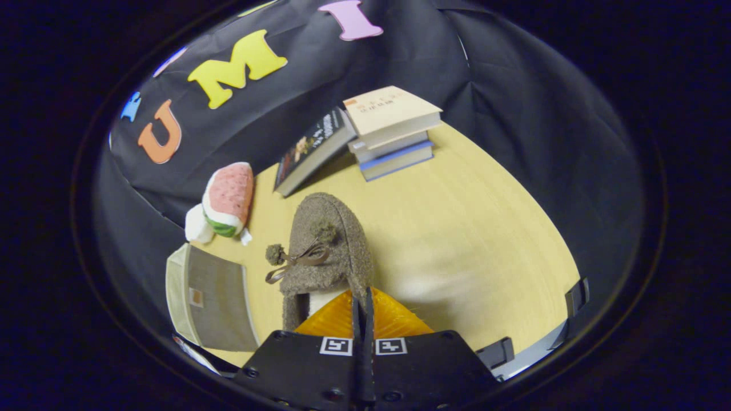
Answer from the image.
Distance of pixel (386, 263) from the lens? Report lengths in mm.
about 278 mm
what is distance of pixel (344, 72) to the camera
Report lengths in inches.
about 19.3 in
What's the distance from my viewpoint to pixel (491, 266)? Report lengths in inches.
about 8.5 in
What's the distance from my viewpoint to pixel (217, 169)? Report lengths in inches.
about 23.9 in
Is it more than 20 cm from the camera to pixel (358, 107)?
yes
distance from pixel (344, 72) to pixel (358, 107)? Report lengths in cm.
about 30.8 cm
